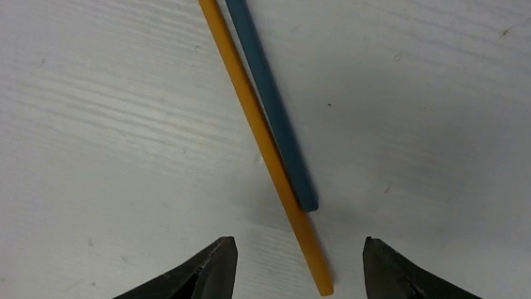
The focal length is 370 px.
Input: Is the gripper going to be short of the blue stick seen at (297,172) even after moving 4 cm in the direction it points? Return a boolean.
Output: false
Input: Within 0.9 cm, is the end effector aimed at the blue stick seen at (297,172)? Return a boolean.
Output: false
